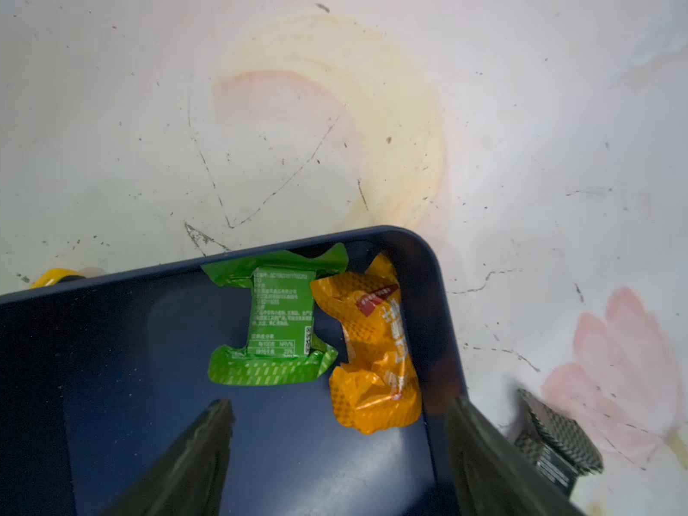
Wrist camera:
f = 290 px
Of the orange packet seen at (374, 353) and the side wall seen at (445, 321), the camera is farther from the orange packet.
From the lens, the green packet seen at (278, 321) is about 14.6 cm away.
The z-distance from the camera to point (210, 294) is 16.0 cm.
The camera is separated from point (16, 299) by 9.7 cm.
